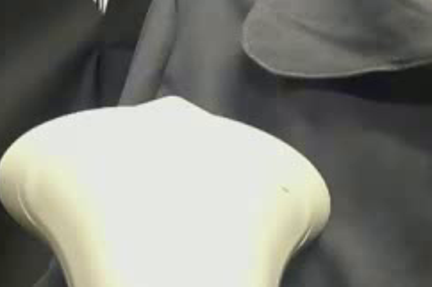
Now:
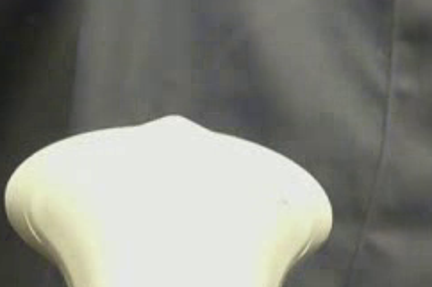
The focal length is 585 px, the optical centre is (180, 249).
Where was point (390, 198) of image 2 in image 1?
out of view
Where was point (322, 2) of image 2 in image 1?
out of view
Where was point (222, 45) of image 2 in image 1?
out of view
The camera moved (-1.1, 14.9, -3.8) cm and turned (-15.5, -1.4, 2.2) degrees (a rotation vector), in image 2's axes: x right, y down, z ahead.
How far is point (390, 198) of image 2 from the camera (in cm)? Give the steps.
In image 1: out of view, so can't triangulate
Estimated depth ≈ 24.6 cm
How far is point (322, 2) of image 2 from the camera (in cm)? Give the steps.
In image 1: out of view, so can't triangulate
Estimated depth ≈ 25.0 cm
